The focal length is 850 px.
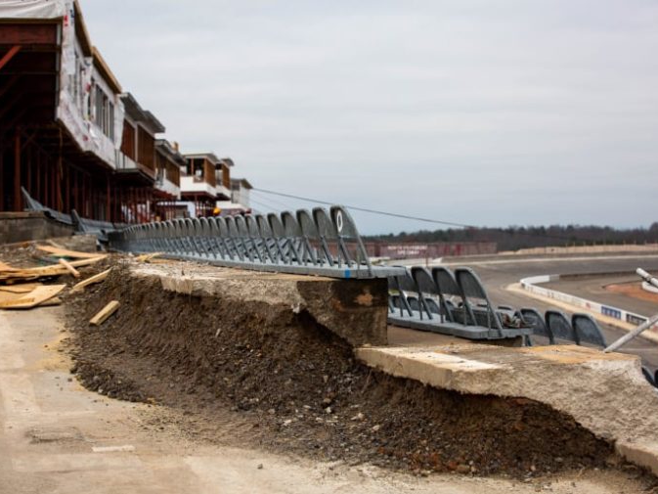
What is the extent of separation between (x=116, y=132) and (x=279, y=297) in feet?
133

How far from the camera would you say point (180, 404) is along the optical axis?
7.95m

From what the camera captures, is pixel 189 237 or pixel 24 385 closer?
pixel 24 385

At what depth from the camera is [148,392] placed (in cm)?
835

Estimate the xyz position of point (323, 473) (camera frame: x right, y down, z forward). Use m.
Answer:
(-0.04, 1.61, 5.98)

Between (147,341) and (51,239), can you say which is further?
(51,239)

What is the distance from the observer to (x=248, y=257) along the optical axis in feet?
46.2

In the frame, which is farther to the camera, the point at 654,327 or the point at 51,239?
the point at 654,327

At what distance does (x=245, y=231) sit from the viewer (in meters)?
14.2

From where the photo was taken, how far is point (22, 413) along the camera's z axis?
7286 millimetres

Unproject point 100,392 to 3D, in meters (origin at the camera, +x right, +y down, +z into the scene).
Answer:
(-2.23, 1.42, 8.24)

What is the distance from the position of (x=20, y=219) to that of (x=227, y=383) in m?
14.0

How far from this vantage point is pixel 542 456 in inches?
246

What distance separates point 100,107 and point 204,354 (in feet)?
113

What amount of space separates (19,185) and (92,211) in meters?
22.6

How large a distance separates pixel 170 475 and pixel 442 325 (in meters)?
5.50

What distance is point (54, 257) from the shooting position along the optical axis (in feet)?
54.4

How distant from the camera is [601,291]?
60105 millimetres

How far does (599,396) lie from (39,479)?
13.5 ft

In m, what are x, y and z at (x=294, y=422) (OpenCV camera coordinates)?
(-0.29, 1.49, 7.20)

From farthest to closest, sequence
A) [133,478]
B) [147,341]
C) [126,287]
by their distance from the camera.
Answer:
[126,287] > [147,341] > [133,478]

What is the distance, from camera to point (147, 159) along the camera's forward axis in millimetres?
62509

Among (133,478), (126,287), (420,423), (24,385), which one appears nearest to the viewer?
(133,478)
